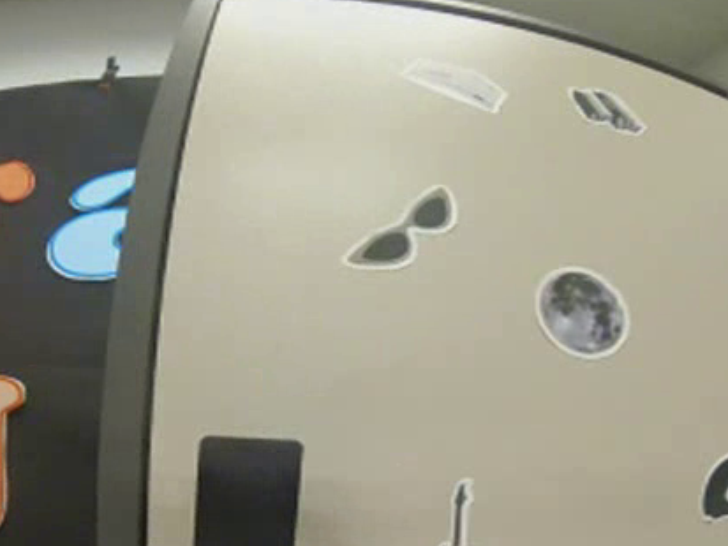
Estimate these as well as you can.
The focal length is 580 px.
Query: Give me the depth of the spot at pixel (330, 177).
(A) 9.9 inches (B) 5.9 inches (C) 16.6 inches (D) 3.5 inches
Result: A
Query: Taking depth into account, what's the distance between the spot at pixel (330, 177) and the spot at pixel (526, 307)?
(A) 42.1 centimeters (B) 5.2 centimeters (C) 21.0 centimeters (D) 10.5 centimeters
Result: D
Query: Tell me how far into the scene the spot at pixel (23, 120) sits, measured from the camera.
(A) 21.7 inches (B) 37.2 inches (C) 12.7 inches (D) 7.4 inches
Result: B
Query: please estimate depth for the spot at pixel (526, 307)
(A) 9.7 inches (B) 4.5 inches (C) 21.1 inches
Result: A
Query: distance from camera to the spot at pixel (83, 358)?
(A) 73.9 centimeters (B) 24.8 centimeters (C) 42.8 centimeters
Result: A
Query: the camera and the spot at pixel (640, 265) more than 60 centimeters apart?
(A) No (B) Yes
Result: A
